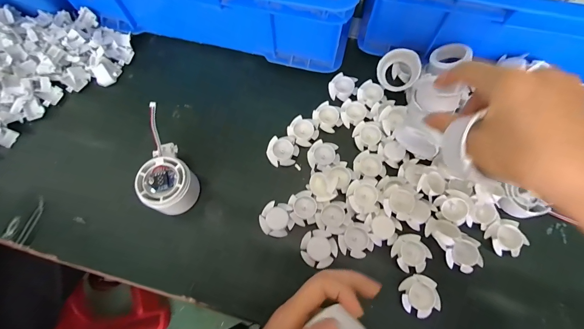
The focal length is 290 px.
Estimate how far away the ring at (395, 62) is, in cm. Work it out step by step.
Edge pixels: (376, 70), (421, 70)
Actual size ≈ 6.3 cm
Size in the image = 421 − 376 = 45 px
Distance = focal length × actual size ÷ size in the image = 290 × 6.3 ÷ 45 = 40.6 cm
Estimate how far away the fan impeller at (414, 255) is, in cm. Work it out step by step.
Edge pixels: (390, 255), (432, 255)
Actual size ≈ 4.8 cm
Size in the image = 432 − 390 = 42 px
Distance = focal length × actual size ÷ size in the image = 290 × 4.8 ÷ 42 = 33.1 cm
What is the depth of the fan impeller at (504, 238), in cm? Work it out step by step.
Edge pixels: (493, 222), (518, 255)
Actual size ≈ 4.8 cm
Size in the image = √((518 − 493)² + (255 − 222)²) = 41 px
Distance = focal length × actual size ÷ size in the image = 290 × 4.8 ÷ 41 = 34.0 cm
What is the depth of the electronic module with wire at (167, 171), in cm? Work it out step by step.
Edge pixels: (149, 105), (199, 196)
Actual size ≈ 12.3 cm
Size in the image = √((199 − 149)² + (196 − 105)²) = 104 px
Distance = focal length × actual size ÷ size in the image = 290 × 12.3 ÷ 104 = 34.3 cm
